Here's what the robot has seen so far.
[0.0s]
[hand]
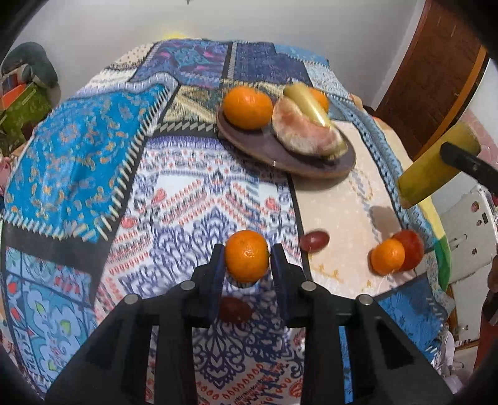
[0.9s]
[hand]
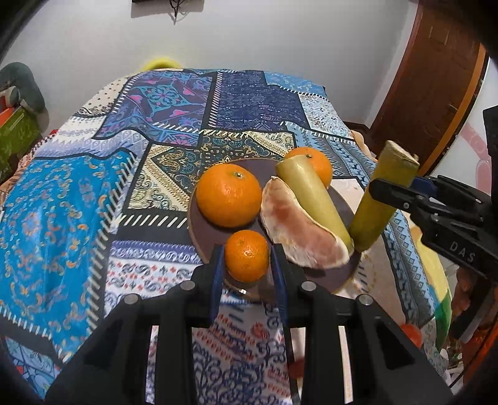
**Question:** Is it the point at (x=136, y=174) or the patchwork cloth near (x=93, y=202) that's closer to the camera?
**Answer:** The patchwork cloth near (x=93, y=202) is closest.

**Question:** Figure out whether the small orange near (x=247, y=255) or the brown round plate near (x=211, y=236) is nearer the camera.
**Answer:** The small orange, by the look of it.

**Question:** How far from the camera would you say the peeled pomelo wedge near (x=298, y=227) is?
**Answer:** 6.4 inches from the camera.

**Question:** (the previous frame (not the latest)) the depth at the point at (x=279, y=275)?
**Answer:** About 3.6 inches.

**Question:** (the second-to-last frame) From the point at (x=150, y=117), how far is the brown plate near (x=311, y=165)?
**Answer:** That's roughly 8.4 inches.

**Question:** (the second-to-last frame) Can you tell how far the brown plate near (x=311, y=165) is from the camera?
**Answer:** Its depth is about 8.2 inches.

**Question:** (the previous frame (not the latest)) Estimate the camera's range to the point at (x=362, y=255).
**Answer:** Roughly 6.5 inches.

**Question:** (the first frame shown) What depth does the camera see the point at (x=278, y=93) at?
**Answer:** Maybe 13.1 inches.

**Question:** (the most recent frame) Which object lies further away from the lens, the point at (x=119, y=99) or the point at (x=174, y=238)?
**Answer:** That's the point at (x=119, y=99).

